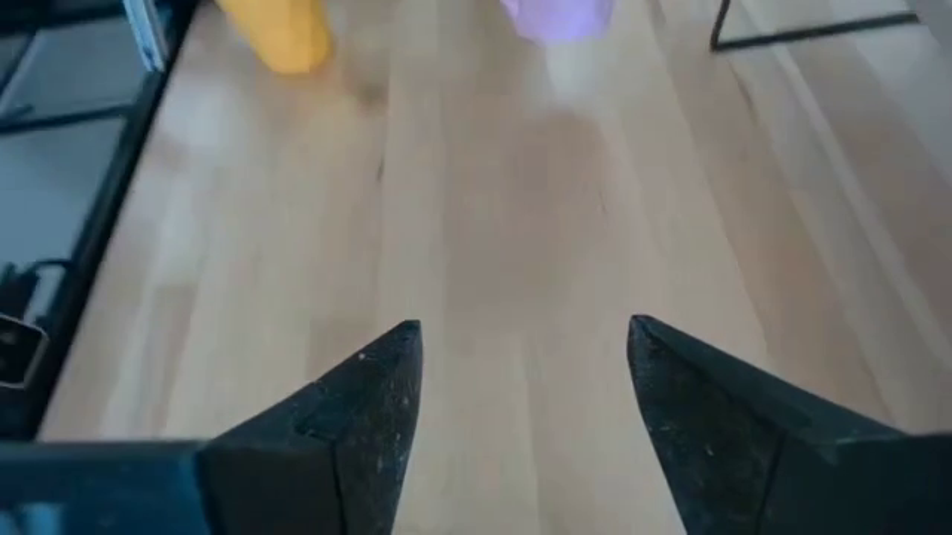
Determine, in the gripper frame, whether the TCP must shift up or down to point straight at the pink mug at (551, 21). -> up
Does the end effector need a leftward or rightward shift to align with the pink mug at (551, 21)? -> right
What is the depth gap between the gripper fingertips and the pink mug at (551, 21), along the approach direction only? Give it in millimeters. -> about 261 mm
